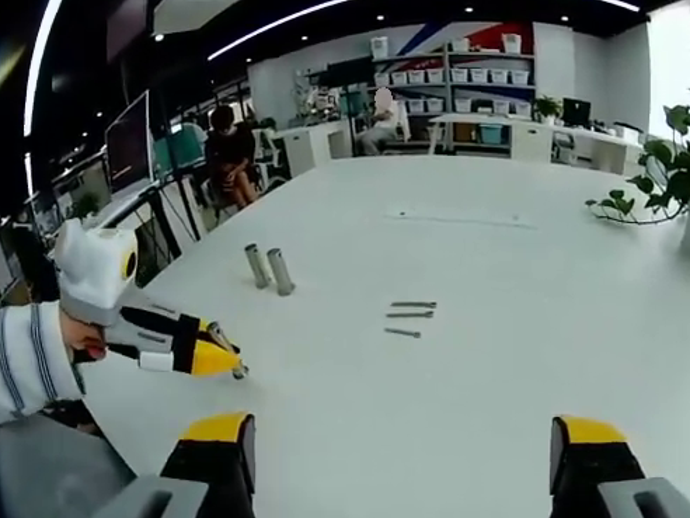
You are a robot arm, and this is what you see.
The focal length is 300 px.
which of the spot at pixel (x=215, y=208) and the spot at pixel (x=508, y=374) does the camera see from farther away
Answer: spot at pixel (x=215, y=208)
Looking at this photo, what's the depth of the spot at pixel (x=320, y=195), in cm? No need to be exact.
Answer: 79
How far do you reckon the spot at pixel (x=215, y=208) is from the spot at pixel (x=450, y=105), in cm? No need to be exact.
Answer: 414
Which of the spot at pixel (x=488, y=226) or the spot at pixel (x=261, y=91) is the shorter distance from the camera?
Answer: spot at pixel (x=488, y=226)
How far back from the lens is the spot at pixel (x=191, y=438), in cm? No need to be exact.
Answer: 11
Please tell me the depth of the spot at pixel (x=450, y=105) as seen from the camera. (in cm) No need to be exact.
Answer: 442
